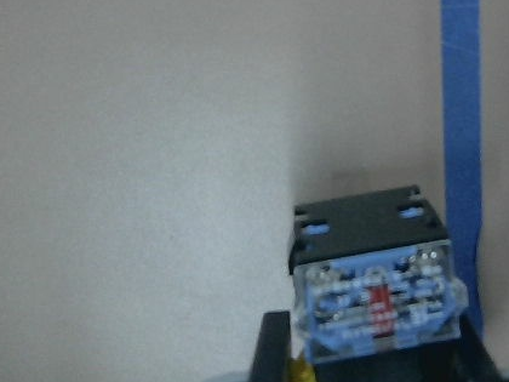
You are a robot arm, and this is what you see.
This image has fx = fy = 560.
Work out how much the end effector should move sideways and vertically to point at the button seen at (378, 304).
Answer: right by 0.1 centimeters / up by 2.7 centimeters
